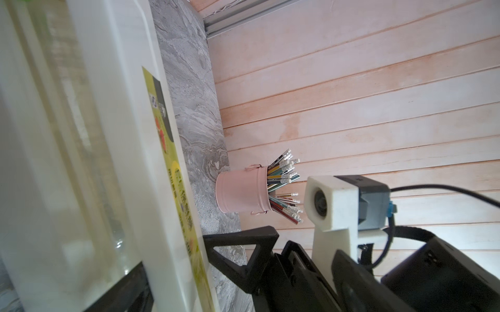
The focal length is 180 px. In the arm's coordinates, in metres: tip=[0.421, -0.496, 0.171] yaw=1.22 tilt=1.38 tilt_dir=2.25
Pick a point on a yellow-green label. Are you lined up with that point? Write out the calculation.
Yellow-green label: pixel (157, 100)
Spot straight below the gripper: (75, 262)
Offset right in the picture ≈ -0.059 m, after correcting for the viewing angle (in raw pixels, the point is right of the landing spot)
Offset up in the picture ≈ 0.063 m
Picture right, in the arm's axes = (cos(yaw), sin(yaw)) = (cos(1.22), sin(1.22)) = (0.344, 0.939)
Picture up, in the arm's axes = (-sin(yaw), cos(yaw)) = (-0.939, 0.344)
Move = offset right * picture right + offset up * picture up = -0.059 * (0.344, 0.939) + 0.063 * (-0.939, 0.344) = (-0.079, -0.034) m
New position = tip + move = (0.421, -0.496) + (-0.079, -0.034) = (0.342, -0.530) m
Length of the move = sqrt((-0.079)^2 + (-0.034)^2) = 0.086 m
Lined up (within 0.02 m)? 0.086 >= 0.02, so no
